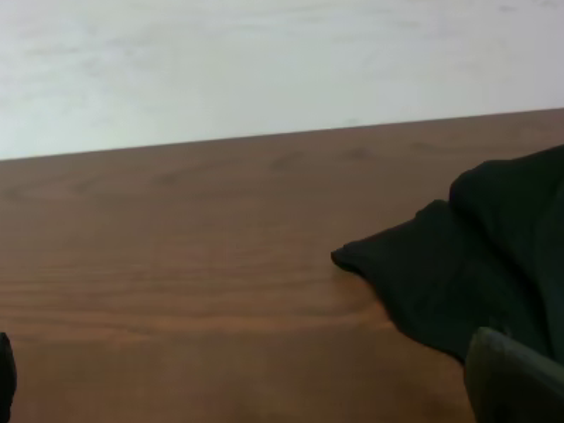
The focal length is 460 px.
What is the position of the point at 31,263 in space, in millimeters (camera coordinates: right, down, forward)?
(-232, 49, 405)

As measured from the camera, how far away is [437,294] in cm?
32.8

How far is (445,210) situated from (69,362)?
31.8 cm

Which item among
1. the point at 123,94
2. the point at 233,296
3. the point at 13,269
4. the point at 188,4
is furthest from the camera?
the point at 123,94

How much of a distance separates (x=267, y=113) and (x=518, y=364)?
52.0cm

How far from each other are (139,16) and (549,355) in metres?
0.500

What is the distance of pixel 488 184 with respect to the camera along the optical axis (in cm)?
39.2

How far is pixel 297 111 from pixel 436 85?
171 millimetres

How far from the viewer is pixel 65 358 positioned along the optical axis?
31.1cm

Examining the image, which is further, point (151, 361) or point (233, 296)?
point (233, 296)

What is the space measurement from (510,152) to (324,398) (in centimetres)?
37.8

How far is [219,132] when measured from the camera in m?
0.588

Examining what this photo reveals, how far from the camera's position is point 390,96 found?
578 millimetres

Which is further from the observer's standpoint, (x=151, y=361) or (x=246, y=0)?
(x=246, y=0)

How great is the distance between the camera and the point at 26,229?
0.453m

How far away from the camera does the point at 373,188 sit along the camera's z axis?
477 mm

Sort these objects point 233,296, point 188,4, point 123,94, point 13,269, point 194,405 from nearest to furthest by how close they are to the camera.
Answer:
point 194,405 < point 233,296 < point 13,269 < point 188,4 < point 123,94

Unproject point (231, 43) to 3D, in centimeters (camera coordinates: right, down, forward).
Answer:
(-6.1, -19.8, 53.1)

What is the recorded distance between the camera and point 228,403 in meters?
0.277

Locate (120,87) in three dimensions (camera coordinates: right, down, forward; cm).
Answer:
(-20.2, -15.6, 55.3)

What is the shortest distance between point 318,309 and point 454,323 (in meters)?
0.090

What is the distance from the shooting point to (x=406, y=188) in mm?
475

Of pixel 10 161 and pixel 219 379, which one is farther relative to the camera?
pixel 10 161
